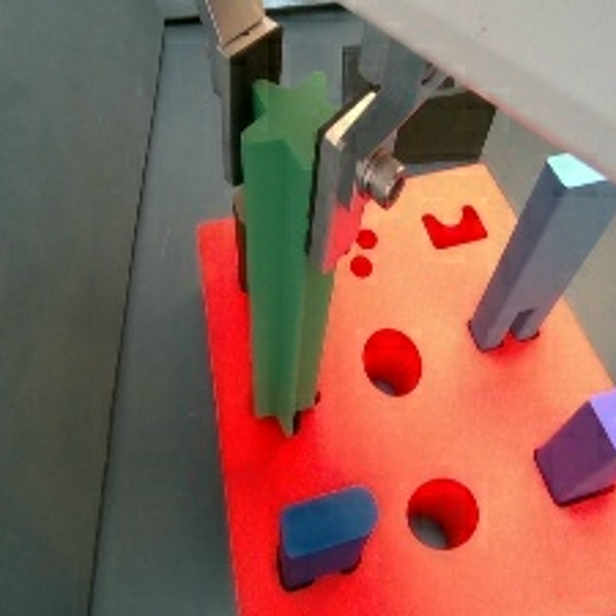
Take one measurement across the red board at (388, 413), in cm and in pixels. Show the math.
Physical size ≈ 21.2 cm
Edge pixels: (221, 431), (589, 392)
Apparent size = √((589 − 221)² + (431 − 392)²) = 370 px
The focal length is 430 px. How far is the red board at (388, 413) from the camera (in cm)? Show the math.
Distance = focal length × physical size ÷ apparent size = 430 × 21.2 ÷ 370 = 24.6 cm
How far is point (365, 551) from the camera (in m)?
0.212
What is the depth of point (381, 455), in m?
0.233
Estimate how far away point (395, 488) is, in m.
0.225
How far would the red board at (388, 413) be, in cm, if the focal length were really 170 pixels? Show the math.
Distance = focal length × physical size ÷ apparent size = 170 × 21.2 ÷ 370 = 9.7 cm
